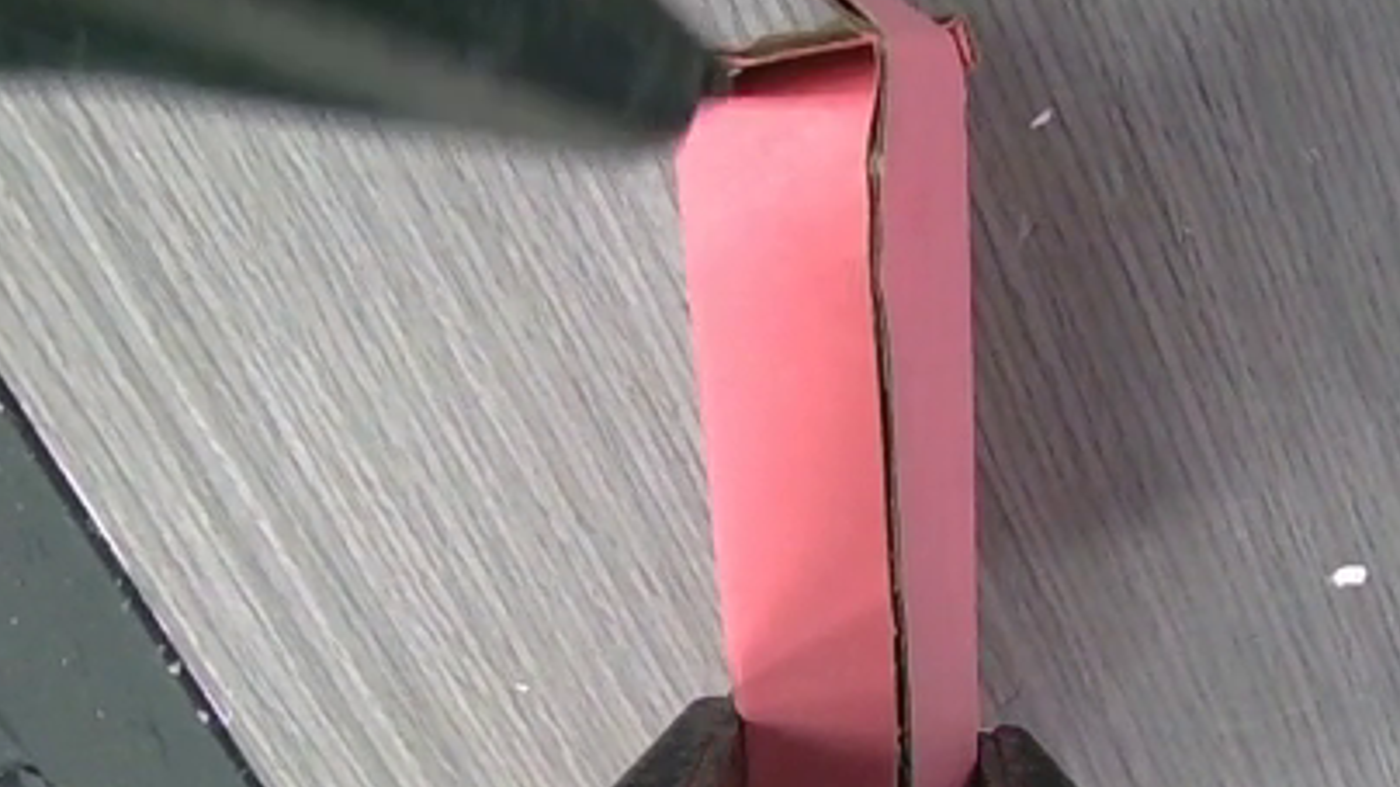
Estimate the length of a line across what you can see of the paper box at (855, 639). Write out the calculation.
Actual size ≈ 2.4 cm
Edges: (726, 642), (975, 638)
Size in the image = √((975 - 726)² + (642 - 638)²) = 249 px
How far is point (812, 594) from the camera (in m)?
0.125
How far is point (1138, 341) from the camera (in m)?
0.193
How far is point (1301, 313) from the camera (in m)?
0.189
